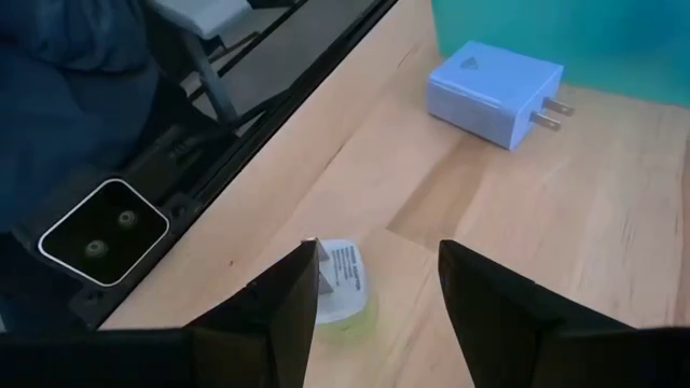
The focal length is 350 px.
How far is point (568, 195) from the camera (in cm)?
16.9
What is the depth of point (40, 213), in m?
0.15
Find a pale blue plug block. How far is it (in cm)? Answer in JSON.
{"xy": [490, 86], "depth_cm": 18.5}
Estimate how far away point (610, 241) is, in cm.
15.2
